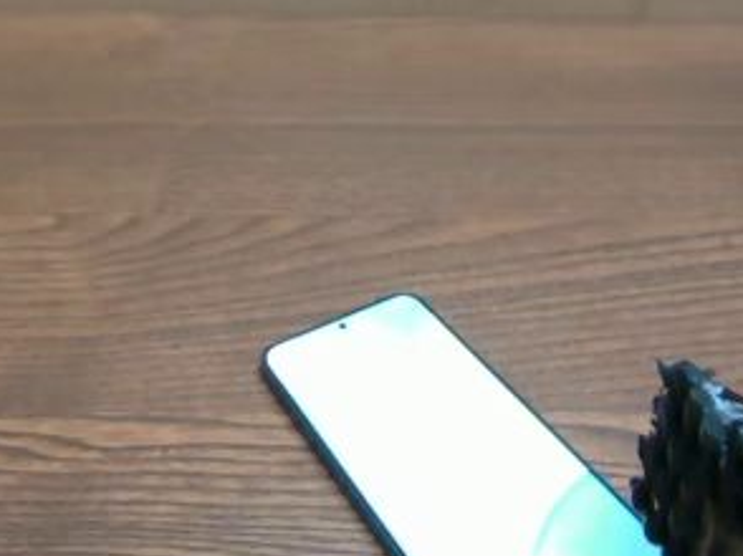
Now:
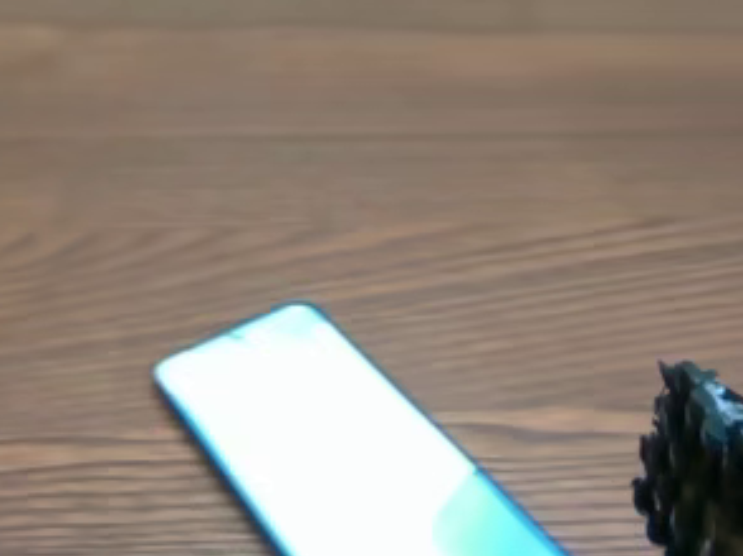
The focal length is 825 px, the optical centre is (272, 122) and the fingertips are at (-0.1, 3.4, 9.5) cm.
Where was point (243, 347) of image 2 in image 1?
[349, 337]
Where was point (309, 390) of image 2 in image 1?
[416, 383]
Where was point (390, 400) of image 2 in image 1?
[498, 397]
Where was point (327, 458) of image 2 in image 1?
[434, 452]
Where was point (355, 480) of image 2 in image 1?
[463, 476]
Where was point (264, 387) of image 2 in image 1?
[370, 378]
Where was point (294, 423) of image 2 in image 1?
[401, 415]
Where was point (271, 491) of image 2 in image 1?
[378, 482]
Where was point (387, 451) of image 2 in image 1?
[497, 448]
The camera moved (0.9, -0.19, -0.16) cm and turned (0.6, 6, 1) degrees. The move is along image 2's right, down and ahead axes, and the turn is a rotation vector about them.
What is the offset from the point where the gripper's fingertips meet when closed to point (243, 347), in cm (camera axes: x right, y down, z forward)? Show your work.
Same point in image 1: (349, 337)
Lens distortion: small
With the camera's turn undone = (349, 337) rotated by (-0.6, -6, -1) degrees = (266, 345)
Shift in x = 266 − 243 = 23 px
Pixels from centre = 266 − 272 = -6 px
Depth = (focal length × move right − pixels from centre × move ahead) / shift = (825 × 0.9 − (-6) × (-0.16)) / 23 = (742.5 − 0.96) / 23 = 741.54 / 23 = 32.2 cm
Right of the camera = (x − centre x) × depth / focal length = (243 − 272) × 32.2 / 825 = -1.1 cm
Down from the camera = (y − centre y) × depth / focal length = (347 − 122) × 32.2 / 825 = 8.8 cm
From the fingertips = (right, down, depth) − fingertips = (-1.1, 8.8, 32.2) − (-0.1, 3.4, 9.5) = (-1.0, 5.4, 22.7) cm
If I closed now, would that point be between the fingertips? no
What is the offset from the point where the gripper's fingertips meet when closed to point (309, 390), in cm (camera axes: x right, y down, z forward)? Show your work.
Same point in image 1: (416, 383)
Lens distortion: small
With the camera's turn undone = (416, 383) rotated by (-0.6, -6, -1) degrees = (333, 387)
Shift in x = 333 − 309 = 24 px
Pixels from centre = 333 − 272 = 61 px
Depth = (focal length × move right − pixels from centre × move ahead) / shift = (825 × 0.9 − 61 × (-0.16)) / 24 = (742.5 − (-9.76)) / 24 = 752.26 / 24 = 31.3 cm
Right of the camera = (x − centre x) × depth / focal length = (309 − 272) × 31.3 / 825 = 1.4 cm
Down from the camera = (y − centre y) × depth / focal length = (390 − 122) × 31.3 / 825 = 10.2 cm
From the fingertips = (right, down, depth) − fingertips = (1.4, 10.2, 31.3) − (-0.1, 3.4, 9.5) = (1.5, 6.8, 21.8) cm
If I closed now, would that point be between the fingertips? no
